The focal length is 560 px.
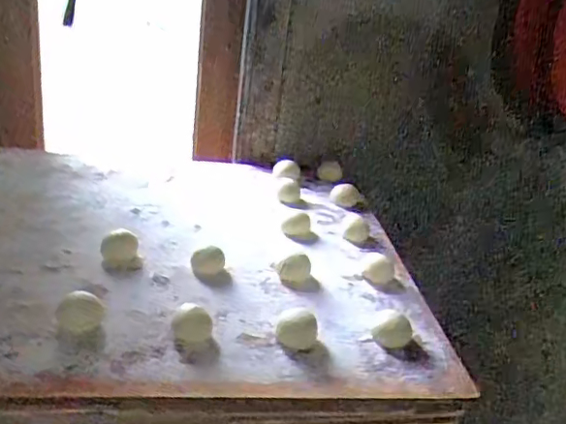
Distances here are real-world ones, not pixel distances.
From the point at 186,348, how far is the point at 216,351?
0.074 ft

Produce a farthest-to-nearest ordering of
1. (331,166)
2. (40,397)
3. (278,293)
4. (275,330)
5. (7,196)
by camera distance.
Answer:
(331,166) → (7,196) → (278,293) → (275,330) → (40,397)

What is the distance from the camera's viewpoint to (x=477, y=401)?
41.9 cm

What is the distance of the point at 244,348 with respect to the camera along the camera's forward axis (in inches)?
16.99

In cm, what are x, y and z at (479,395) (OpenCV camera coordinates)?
(14.6, 13.7, 41.5)

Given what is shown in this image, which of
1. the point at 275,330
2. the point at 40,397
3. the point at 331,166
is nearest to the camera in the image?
the point at 40,397

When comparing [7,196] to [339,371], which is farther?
[7,196]

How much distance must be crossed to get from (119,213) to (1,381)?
255 mm

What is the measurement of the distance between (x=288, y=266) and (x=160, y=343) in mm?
145

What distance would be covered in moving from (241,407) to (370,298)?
0.17 m

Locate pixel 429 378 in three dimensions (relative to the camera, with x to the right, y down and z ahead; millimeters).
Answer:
(112, 128, 426)

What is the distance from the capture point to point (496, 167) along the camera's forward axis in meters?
0.33

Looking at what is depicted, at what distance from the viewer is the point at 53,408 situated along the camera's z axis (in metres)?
0.37

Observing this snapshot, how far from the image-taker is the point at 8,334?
1.353 feet

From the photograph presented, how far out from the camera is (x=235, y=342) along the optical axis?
0.44 meters

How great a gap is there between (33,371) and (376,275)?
309 mm

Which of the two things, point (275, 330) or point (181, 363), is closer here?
point (181, 363)

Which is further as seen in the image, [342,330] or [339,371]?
[342,330]

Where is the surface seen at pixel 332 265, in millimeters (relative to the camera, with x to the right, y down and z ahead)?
(49, 53, 548)

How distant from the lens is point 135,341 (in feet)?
1.39

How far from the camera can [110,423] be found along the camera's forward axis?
1.250 feet

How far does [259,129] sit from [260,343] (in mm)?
405

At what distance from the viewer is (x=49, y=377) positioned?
38.0cm
